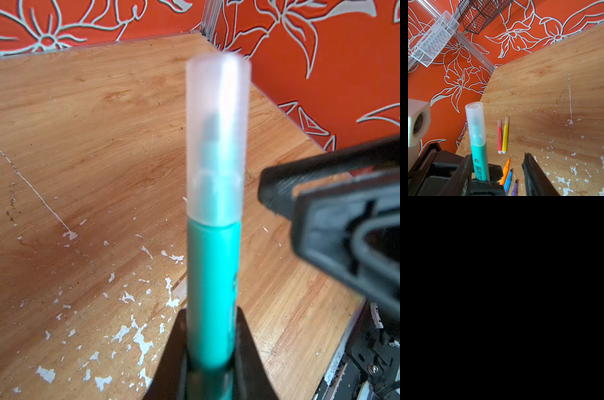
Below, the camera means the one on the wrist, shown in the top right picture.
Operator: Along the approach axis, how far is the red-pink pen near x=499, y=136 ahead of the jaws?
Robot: Approximately 0.287 m
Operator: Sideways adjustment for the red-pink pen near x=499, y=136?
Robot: Right: 0.008 m
